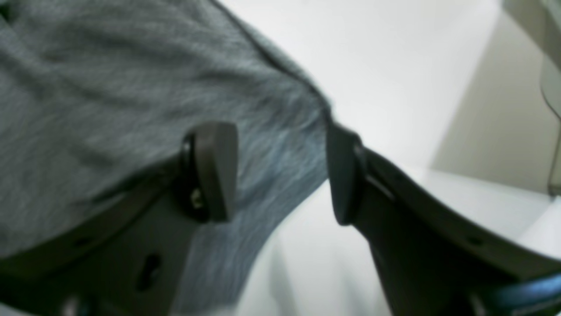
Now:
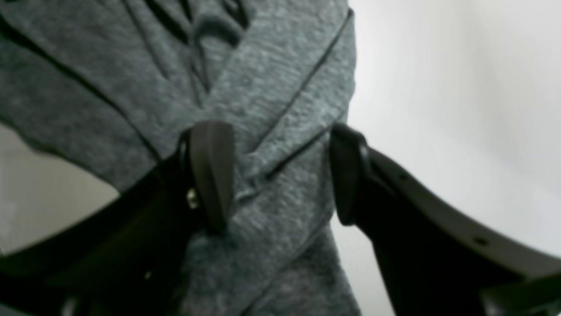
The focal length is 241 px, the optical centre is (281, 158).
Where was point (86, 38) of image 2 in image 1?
out of view
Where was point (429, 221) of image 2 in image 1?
on the gripper
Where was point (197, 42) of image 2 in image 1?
out of view
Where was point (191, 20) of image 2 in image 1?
out of view
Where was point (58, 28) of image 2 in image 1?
out of view
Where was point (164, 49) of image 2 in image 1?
out of view
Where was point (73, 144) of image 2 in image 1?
out of view
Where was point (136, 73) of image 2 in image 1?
out of view
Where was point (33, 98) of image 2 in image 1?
out of view
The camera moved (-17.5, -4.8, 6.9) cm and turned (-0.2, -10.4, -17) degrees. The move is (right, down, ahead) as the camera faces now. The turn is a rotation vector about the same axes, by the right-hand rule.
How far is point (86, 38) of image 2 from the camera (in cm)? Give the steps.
In image 1: out of view, so can't triangulate
Depth ≈ 13.4 cm
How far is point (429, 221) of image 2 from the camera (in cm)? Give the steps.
In image 1: it moves with the camera, so can't triangulate
Depth ≈ 5.8 cm
